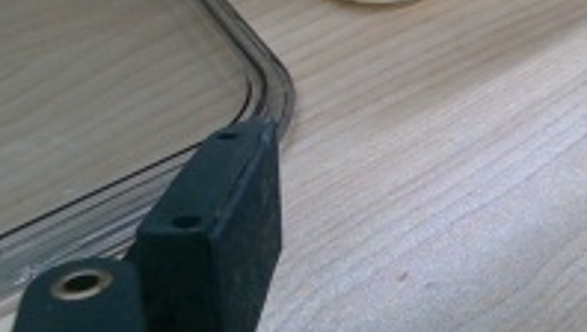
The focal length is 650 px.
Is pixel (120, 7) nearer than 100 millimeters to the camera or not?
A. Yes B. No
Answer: B
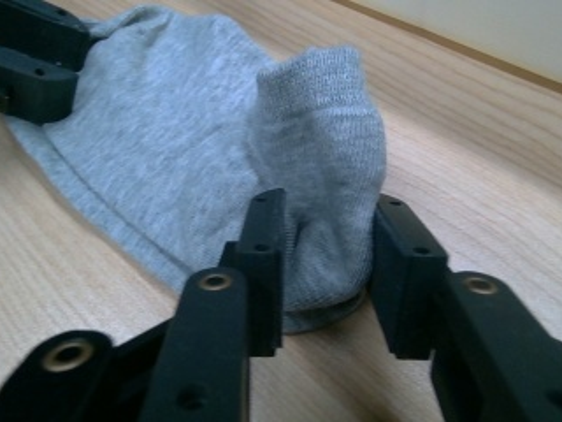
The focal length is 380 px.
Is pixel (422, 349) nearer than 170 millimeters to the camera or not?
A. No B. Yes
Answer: B
